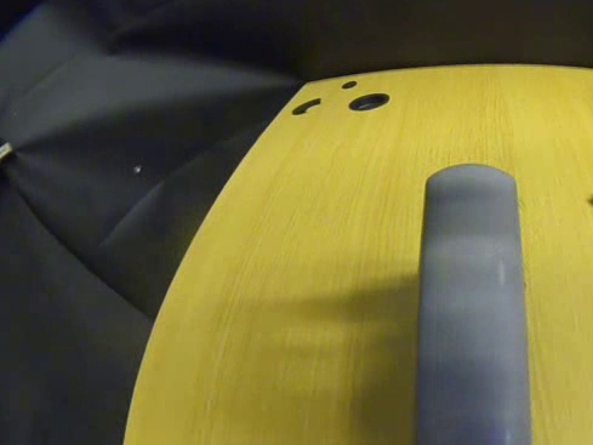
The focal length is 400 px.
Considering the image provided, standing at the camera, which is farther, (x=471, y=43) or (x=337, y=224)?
(x=471, y=43)

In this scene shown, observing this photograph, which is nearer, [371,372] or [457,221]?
[457,221]

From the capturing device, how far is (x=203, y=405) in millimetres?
252

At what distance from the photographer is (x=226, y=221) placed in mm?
403

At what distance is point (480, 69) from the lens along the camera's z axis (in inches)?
19.57

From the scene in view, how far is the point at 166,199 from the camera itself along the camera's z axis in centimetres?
63.4

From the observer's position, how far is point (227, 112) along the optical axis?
2.015 feet

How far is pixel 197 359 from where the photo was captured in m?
0.285

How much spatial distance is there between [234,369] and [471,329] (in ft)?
0.692

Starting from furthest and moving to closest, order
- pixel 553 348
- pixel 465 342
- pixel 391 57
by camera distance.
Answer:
pixel 391 57 → pixel 553 348 → pixel 465 342

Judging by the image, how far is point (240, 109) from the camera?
24.42 inches

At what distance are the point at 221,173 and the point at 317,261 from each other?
1.352 feet

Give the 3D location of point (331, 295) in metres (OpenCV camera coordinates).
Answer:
(0.025, 0.059, 0.275)

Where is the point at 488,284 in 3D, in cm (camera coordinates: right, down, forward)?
(5.5, 2.0, 10.0)

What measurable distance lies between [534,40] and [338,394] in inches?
21.57

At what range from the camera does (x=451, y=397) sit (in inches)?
3.34

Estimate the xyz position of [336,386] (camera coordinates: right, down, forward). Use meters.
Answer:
(0.019, 0.112, 0.219)

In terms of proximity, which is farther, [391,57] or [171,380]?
[391,57]

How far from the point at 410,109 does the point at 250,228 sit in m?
0.247

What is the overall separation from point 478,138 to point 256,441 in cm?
36.1

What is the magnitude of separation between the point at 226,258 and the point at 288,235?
0.063 meters

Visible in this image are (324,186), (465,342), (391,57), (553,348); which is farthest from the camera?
(391,57)

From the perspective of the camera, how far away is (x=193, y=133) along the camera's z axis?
612mm
